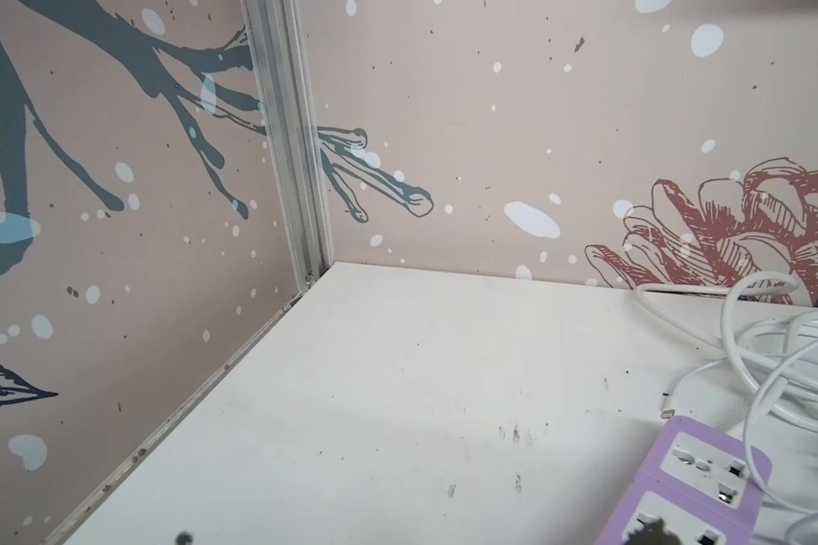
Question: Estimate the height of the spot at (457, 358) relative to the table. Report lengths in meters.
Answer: 0.000

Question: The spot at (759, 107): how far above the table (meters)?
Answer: 0.149

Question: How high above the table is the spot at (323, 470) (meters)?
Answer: 0.000

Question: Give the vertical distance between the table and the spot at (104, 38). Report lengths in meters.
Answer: 0.223

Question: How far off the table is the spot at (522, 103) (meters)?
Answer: 0.156

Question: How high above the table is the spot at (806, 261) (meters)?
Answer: 0.023

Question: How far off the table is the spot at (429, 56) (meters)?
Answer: 0.197

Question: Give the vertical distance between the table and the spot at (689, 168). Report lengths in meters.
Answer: 0.101

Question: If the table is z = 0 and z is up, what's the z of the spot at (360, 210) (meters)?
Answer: 0.049

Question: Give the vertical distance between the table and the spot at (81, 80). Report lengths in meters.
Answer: 0.202

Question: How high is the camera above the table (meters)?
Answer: 0.211

